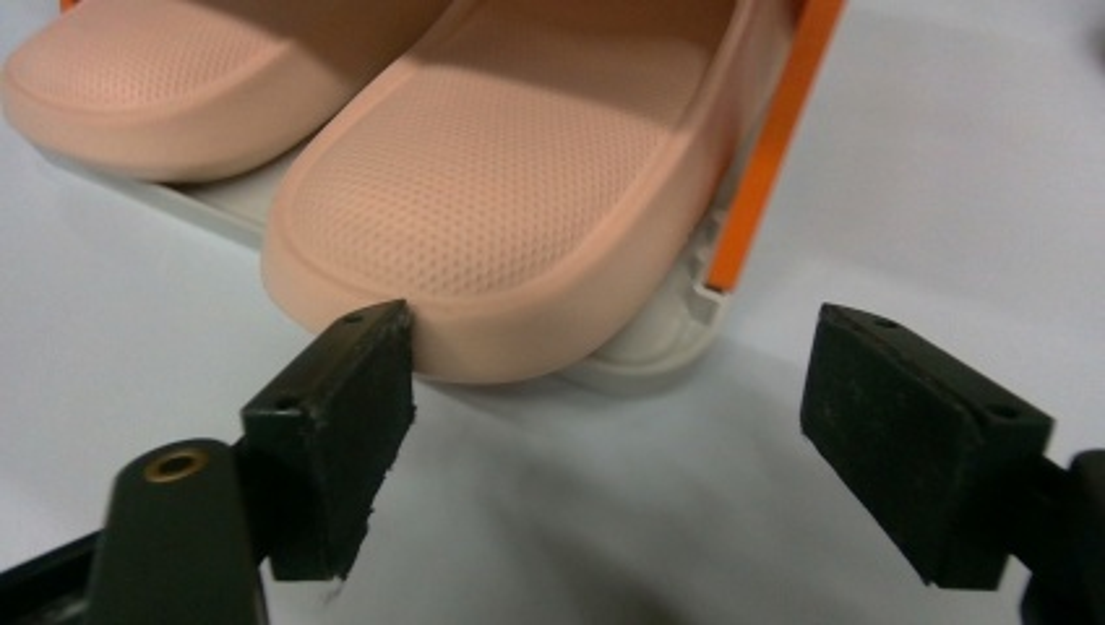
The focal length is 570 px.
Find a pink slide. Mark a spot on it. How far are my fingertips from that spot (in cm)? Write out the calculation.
Where the fingertips would meet: pixel (596, 344), depth ≈ 11.2 cm
Pink slide: pixel (493, 196), depth ≈ 12.0 cm
Forward = object depth - fingertip depth = 12.0 - 11.2 = 0.8 cm
Right of the fingertips ≈ -2.1 cm
Down from the fingertips ≈ -3.1 cm
Straight-line distance = √(forward² + right² + down²) = √(0.8² + (-2.1)² + (-3.1)²) = 3.8 cm
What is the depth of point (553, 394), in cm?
13.6
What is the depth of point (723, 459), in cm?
12.5
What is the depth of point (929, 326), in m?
0.144
